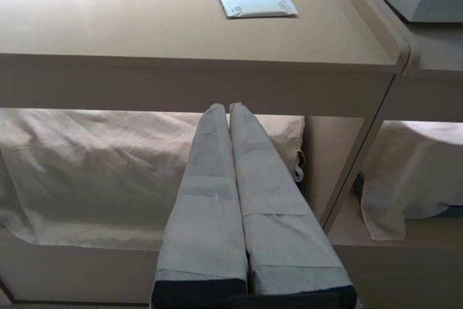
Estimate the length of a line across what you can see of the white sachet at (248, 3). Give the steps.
Actual span ≈ 12.3 cm
Edge pixels: (223, 5), (291, 2)
Apparent span = sqrt((291 - 223)^2 + (5 - 2)^2) = 68 px
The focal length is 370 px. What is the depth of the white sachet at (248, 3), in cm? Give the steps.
Depth = focal length * actual span / apparent span = 370 * 12.3 / 68 = 66.9 cm
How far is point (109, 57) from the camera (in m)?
0.523
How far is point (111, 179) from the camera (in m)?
0.863
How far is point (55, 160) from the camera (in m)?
0.858
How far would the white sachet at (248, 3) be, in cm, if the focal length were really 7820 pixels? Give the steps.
Depth = focal length * actual span / apparent span = 7820 * 12.3 / 68 = 1414.5 cm
